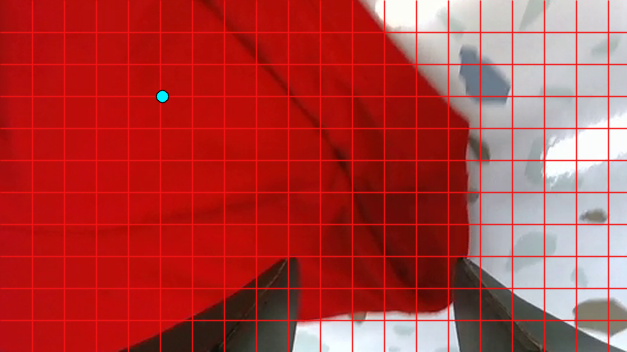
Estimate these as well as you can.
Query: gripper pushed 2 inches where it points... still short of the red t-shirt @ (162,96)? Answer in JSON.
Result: {"value": true}
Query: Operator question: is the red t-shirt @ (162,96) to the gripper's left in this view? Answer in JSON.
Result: {"value": true}
